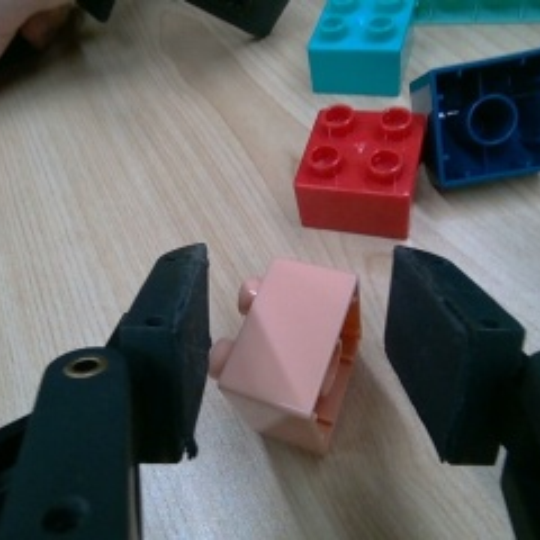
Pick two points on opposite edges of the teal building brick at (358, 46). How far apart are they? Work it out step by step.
True span ≈ 3.3 cm
Edge pixels: (309, 44), (408, 48)
Span in pixels = √((408 - 309)² + (48 - 44)²) = 99 px
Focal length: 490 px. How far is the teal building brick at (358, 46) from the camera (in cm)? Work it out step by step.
Distance = focal length · true span / span in pixels = 490 · 3.3 / 99 = 16.3 cm
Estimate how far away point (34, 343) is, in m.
0.15
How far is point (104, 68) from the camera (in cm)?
22.2
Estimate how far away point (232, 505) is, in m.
0.11
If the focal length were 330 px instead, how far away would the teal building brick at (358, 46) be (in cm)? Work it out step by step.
Distance = focal length · true span / span in pixels = 330 · 3.3 / 99 = 11.0 cm
